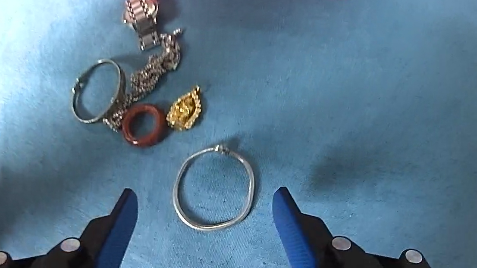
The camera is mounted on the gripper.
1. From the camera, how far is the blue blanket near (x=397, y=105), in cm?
13.5 centimeters
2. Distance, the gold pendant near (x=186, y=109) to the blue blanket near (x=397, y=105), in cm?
13.5 centimeters
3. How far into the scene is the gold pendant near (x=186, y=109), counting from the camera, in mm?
159 millimeters
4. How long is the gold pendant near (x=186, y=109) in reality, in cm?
2.9 centimeters
